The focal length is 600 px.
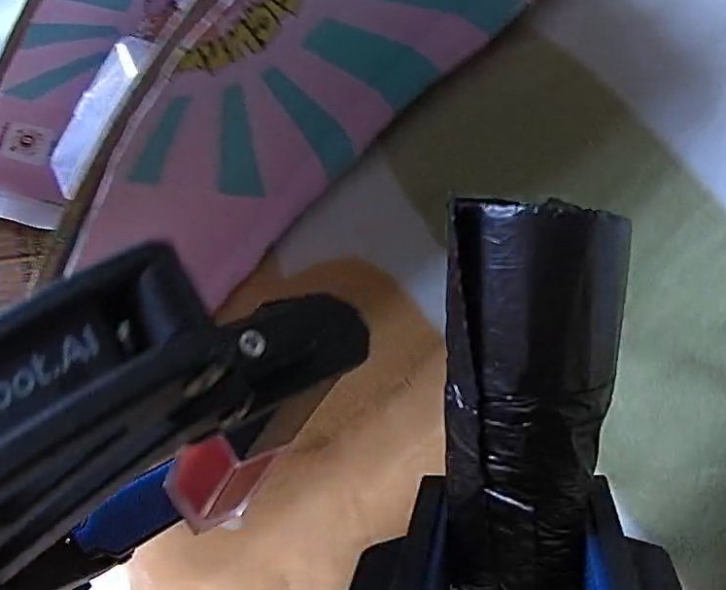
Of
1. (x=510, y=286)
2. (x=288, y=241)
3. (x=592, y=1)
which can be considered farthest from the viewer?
(x=288, y=241)

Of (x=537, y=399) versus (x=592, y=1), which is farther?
(x=592, y=1)

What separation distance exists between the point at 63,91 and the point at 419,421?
0.216m

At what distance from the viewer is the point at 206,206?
18.5 cm

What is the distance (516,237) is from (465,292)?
0.012 metres

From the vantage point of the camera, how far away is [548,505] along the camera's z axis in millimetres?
85

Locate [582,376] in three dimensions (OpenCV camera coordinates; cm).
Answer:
(3.2, 1.2, 8.2)

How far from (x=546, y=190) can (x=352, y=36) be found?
69 millimetres

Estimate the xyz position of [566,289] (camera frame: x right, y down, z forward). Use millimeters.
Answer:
(28, -1, 78)

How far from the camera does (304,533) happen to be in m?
0.191

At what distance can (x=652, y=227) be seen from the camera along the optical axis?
13.3 cm

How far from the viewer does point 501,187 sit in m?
0.162

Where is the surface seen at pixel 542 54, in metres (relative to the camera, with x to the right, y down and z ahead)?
(0.049, -0.071, 0.159)

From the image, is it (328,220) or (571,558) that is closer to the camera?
(571,558)

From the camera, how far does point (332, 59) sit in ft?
0.521

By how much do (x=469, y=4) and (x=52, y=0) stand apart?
163 millimetres

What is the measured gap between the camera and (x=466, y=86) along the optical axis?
17.4cm

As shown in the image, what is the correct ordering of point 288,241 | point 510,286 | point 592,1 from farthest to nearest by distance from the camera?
point 288,241
point 592,1
point 510,286

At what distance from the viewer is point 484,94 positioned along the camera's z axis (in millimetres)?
170

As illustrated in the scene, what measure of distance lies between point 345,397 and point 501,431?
0.343ft

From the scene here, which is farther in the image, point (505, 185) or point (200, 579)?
point (200, 579)

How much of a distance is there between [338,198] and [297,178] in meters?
0.017

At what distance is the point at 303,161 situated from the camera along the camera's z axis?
18.7cm
